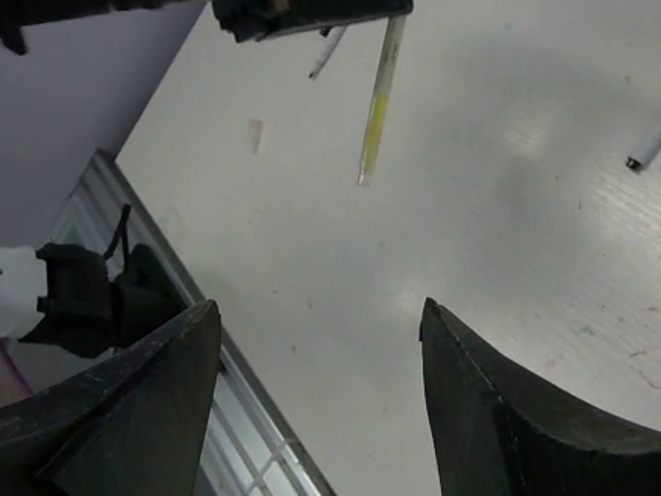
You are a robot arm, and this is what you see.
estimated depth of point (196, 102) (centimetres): 67.8
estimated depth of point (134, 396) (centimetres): 9.0
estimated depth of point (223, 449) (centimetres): 53.4
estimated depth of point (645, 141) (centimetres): 35.8
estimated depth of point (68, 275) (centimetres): 50.7
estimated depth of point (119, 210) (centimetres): 72.9
